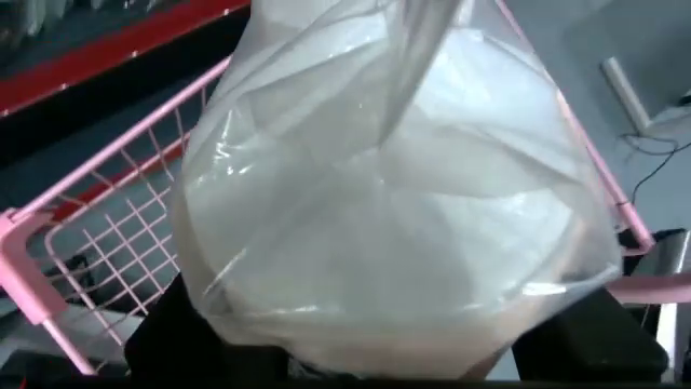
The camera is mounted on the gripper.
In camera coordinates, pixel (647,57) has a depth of 128cm.
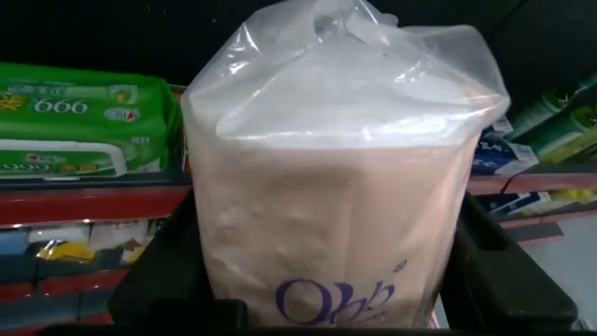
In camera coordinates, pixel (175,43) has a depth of 47cm.
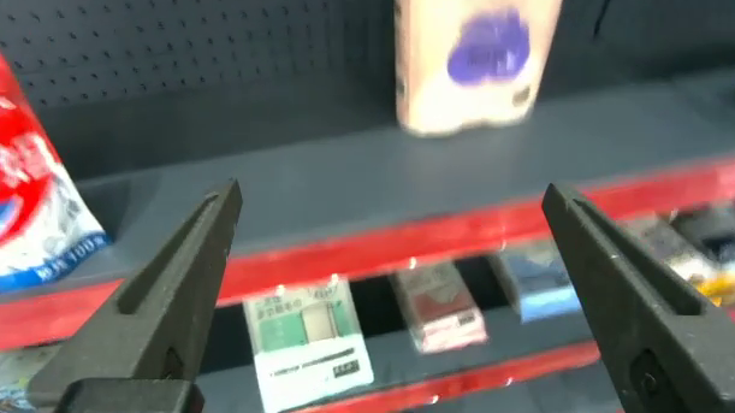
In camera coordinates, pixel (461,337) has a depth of 66cm.
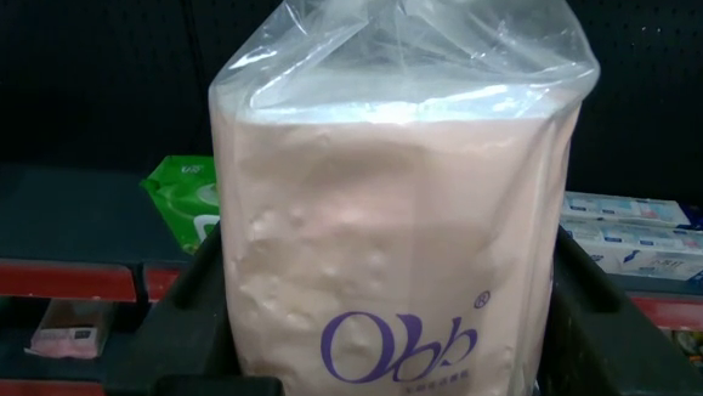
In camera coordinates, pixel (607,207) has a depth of 47cm.
